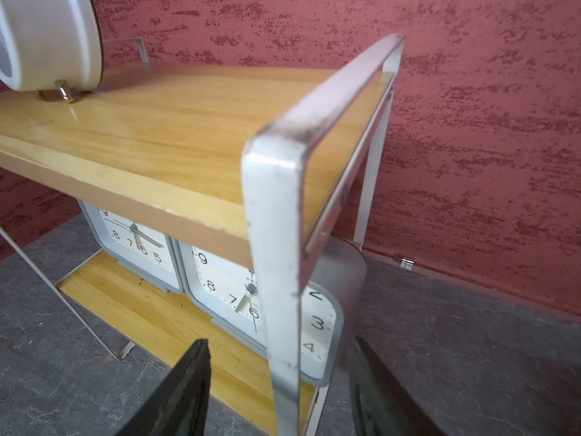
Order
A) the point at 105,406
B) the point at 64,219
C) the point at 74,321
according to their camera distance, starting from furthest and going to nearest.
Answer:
the point at 64,219
the point at 74,321
the point at 105,406

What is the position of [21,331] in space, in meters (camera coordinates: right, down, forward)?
(-0.448, 0.175, 0.381)

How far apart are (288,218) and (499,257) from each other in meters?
0.536

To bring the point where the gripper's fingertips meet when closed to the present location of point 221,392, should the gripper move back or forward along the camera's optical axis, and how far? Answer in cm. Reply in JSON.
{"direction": "forward", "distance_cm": 9.1}

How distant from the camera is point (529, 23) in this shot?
0.279m

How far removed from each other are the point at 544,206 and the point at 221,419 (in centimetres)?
52.0

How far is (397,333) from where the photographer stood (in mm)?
392

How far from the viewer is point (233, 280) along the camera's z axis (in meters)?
0.200

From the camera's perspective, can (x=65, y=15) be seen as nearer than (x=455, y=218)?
Yes

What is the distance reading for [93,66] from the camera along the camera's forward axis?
0.153 metres

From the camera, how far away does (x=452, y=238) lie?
457mm

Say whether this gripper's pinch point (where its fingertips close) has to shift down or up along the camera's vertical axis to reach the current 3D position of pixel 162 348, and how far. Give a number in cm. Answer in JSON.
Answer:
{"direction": "down", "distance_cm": 5.8}

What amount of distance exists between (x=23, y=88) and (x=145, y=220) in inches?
6.16

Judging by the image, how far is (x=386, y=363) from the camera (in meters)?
0.359

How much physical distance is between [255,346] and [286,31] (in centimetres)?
40.1

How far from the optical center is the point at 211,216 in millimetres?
66

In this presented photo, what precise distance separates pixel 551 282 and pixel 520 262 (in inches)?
2.12

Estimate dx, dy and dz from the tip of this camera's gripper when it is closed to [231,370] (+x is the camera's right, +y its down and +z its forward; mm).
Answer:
(-43, 67, 102)

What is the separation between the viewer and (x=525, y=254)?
0.422m

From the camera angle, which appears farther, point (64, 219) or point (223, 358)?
point (64, 219)

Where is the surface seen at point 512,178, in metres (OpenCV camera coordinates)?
(0.315, -0.052, 0.369)

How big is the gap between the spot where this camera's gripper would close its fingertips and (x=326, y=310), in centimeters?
6.8

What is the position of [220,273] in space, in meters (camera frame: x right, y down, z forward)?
(-0.060, 0.044, 0.206)

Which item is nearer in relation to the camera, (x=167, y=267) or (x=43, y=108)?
(x=43, y=108)

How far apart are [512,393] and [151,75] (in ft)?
1.792

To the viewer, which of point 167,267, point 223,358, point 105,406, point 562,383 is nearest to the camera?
point 223,358

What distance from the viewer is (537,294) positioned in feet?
1.485
